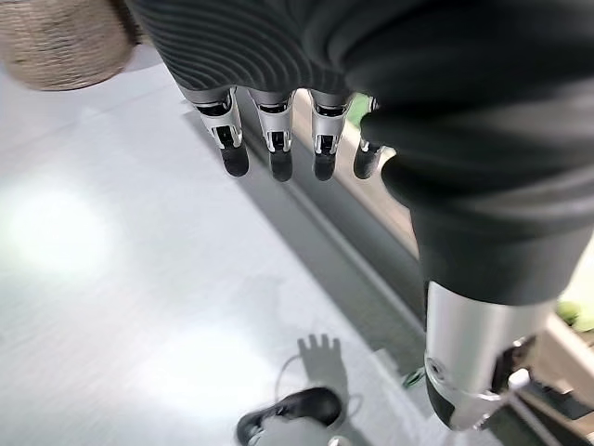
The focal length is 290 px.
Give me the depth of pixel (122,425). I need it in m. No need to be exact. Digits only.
0.56
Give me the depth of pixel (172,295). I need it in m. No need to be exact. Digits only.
0.68
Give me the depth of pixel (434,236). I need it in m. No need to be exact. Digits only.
0.09
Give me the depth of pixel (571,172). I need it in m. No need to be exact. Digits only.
0.06
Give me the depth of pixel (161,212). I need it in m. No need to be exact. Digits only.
0.78
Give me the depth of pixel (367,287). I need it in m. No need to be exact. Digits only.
0.74
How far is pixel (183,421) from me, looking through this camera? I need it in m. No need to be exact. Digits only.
0.57
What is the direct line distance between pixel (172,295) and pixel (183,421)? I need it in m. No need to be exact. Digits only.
0.26
